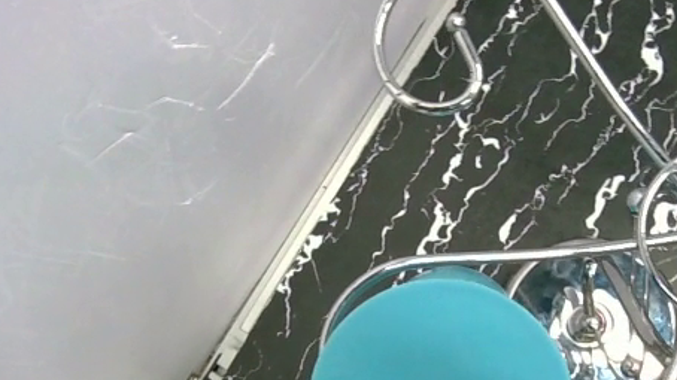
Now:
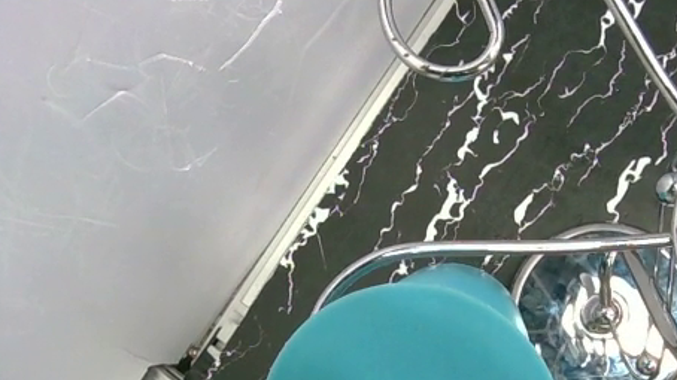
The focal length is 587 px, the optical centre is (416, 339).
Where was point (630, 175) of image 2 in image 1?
[606, 192]
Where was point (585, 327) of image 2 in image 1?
[572, 337]
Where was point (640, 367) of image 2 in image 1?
[624, 370]
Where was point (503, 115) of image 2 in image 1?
[484, 141]
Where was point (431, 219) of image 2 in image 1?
[420, 241]
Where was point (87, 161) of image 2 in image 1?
[97, 199]
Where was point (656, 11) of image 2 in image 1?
[622, 41]
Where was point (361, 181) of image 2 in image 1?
[352, 208]
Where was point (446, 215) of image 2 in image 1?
[434, 237]
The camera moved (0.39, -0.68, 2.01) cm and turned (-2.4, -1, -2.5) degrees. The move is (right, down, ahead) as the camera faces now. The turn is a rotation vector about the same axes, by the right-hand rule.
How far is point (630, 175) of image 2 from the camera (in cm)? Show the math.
In image 1: (606, 192)
Lens distortion: small
Without the rotation = (606, 192) rotated by (2.4, 1, 2.5) degrees = (626, 173)
Disparity in x = 626 - 630 = -4 px, too small to triangulate
Depth ≈ 46.0 cm
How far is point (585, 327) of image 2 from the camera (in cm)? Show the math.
In image 1: (572, 337)
Lens distortion: small
Without the rotation = (572, 337) rotated by (2.4, 1, 2.5) degrees = (584, 319)
Disparity in y = 319 - 327 = -8 px, too small to triangulate
Depth ≈ 43.7 cm
